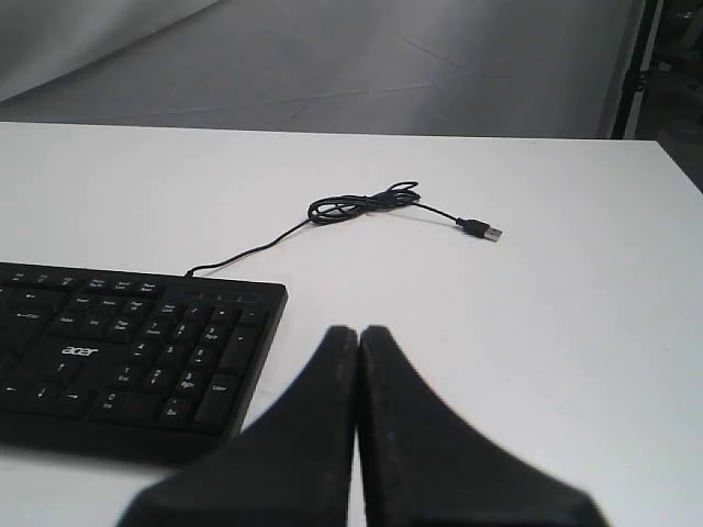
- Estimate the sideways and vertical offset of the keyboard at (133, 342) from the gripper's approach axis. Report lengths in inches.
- 5.5 in to the left / 4.3 in down
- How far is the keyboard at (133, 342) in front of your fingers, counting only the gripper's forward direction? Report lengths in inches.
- 8.1 in
